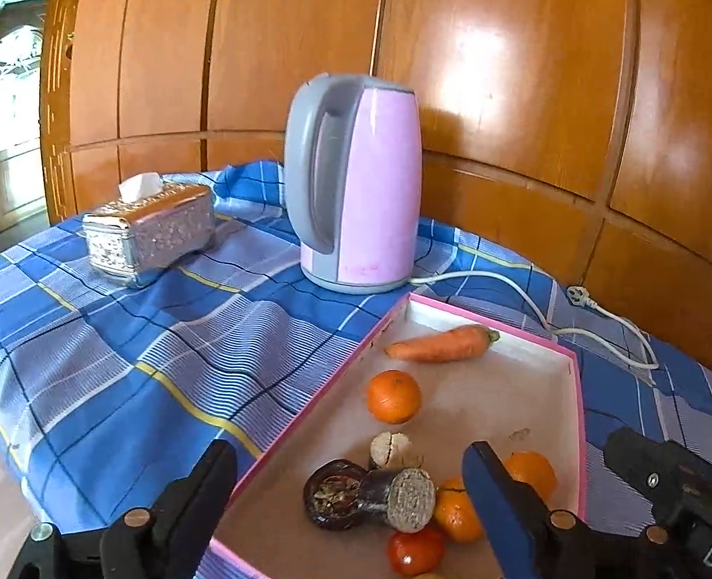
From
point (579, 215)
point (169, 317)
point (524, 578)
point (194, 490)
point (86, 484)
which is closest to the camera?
point (524, 578)

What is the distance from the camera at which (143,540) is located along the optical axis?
5.5 centimetres

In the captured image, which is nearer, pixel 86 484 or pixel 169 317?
pixel 86 484

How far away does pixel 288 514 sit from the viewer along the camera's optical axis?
172 millimetres

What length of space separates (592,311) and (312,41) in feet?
2.130

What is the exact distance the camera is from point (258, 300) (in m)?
0.389

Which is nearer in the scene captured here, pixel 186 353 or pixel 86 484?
pixel 86 484

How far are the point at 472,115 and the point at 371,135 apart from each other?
0.805 feet

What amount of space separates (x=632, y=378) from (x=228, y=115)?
2.719 ft

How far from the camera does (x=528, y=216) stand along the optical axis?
51.4 cm

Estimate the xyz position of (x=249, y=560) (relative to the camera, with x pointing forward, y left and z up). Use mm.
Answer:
(143, 57, -139)

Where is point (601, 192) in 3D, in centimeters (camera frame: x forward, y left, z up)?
(44.7, -37.3, 16.4)

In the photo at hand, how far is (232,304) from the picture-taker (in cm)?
38.2

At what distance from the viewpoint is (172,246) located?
441mm

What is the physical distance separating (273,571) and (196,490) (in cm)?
11.4

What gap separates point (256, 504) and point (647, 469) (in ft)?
0.642

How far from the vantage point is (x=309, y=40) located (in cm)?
53.5

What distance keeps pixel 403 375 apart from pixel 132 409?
207 mm

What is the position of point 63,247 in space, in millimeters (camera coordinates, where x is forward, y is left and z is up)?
(514, 547, 107)

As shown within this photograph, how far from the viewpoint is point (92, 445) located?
19.0 centimetres

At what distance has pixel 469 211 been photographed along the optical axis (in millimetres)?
553

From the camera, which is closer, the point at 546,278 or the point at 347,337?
the point at 347,337

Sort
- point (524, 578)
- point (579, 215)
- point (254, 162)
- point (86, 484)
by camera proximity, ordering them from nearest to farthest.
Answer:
point (524, 578)
point (86, 484)
point (579, 215)
point (254, 162)
